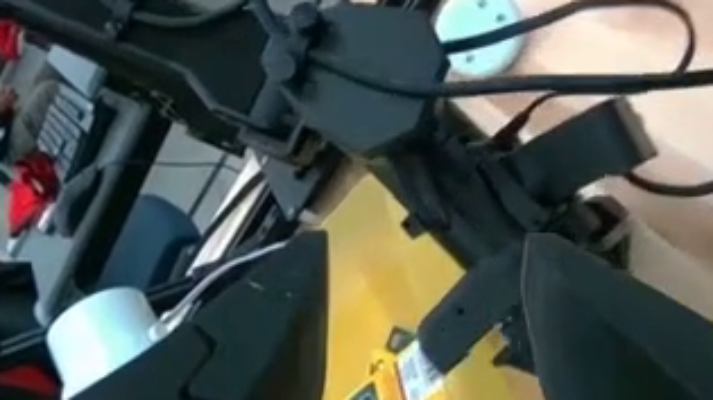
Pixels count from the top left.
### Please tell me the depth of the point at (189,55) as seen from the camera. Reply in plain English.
The camera is 38.7 cm from the point at (189,55).

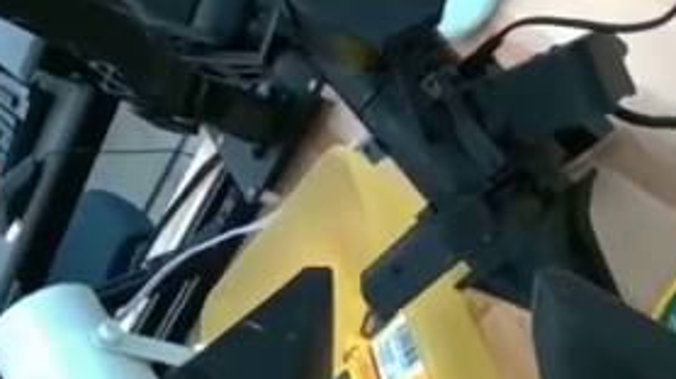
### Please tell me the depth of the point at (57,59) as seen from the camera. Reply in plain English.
The camera is 108.8 cm from the point at (57,59).

